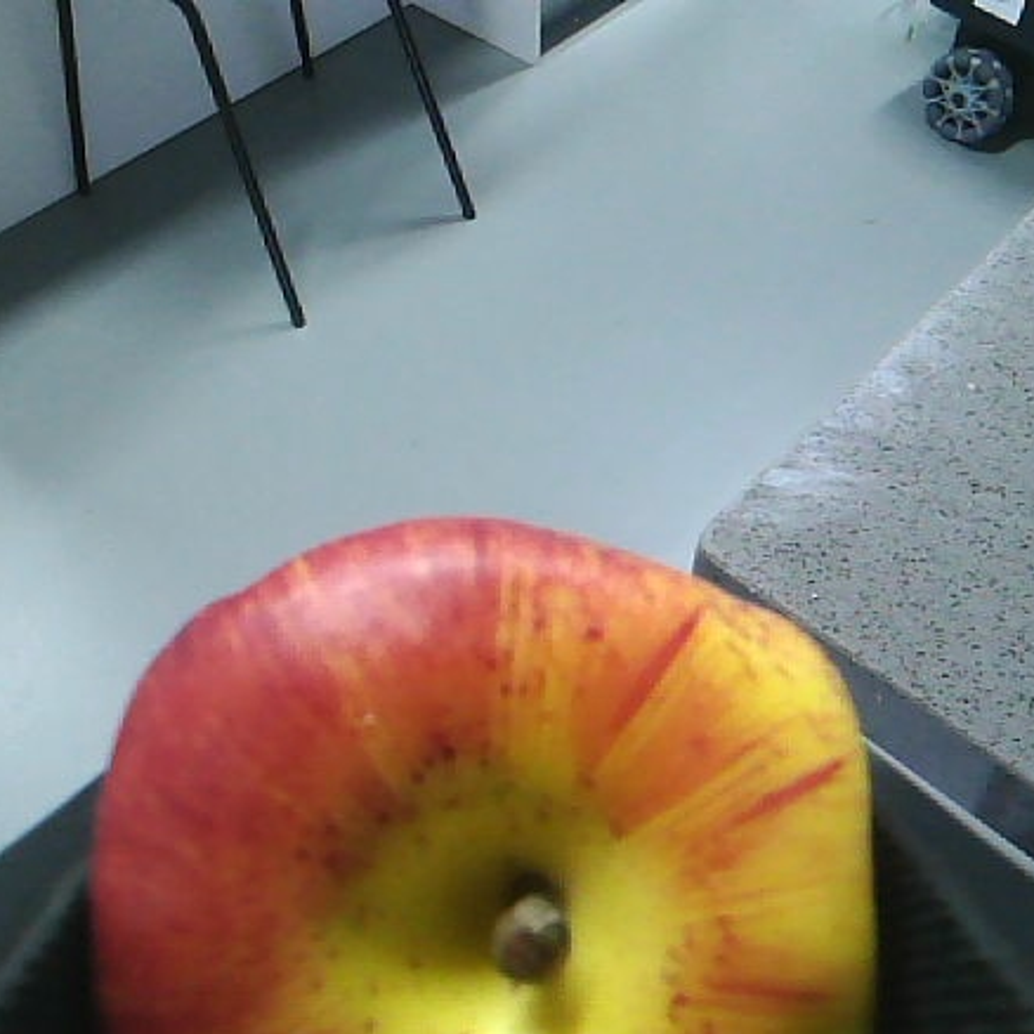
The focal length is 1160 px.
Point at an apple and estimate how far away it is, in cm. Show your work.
Location: (485, 820)
Opposite edges: (97, 825), (869, 825)
Apparent size = 869 - 97 = 772 px
Physical size: about 5.7 cm
Depth = focal length * physical size / apparent size = 1160 * 5.7 / 772 = 8.6 cm
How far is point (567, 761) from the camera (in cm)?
8.6
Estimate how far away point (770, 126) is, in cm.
200.1
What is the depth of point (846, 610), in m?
0.414
